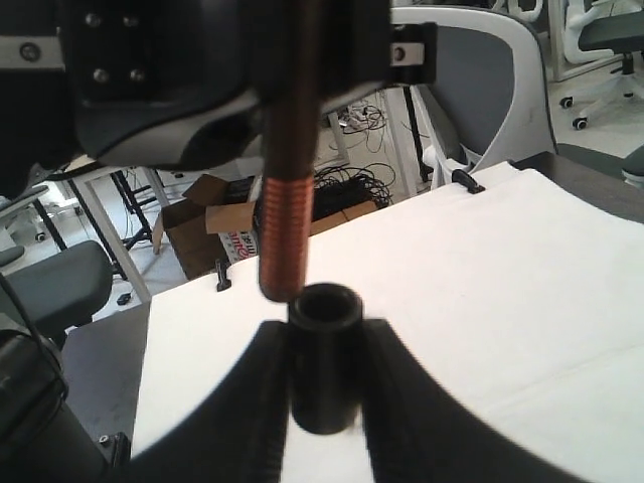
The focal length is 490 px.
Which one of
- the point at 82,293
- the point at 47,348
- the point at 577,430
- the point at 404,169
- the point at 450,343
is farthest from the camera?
the point at 404,169

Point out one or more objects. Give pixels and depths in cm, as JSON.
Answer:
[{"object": "black sleeve", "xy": [324, 388], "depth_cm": 10.9}]

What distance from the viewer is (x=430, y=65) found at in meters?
0.162

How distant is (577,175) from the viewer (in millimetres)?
704

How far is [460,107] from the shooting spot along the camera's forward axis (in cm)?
113.6

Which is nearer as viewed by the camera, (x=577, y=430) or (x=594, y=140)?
(x=577, y=430)

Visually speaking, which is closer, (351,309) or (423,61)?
(351,309)

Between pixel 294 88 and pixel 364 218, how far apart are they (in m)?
0.710

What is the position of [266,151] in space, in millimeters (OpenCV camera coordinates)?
(-9, -11, 80)

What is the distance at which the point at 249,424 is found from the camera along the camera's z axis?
0.075m

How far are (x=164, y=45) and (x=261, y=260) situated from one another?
5.8 centimetres

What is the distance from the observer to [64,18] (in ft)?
0.362

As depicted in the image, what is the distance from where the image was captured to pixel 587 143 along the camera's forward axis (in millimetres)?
2411

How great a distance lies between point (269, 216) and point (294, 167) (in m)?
0.010

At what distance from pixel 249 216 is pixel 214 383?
4.880 feet

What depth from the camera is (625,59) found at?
2573mm

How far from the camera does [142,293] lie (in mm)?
1975

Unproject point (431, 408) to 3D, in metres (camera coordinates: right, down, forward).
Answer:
(0.017, 0.030, 0.079)
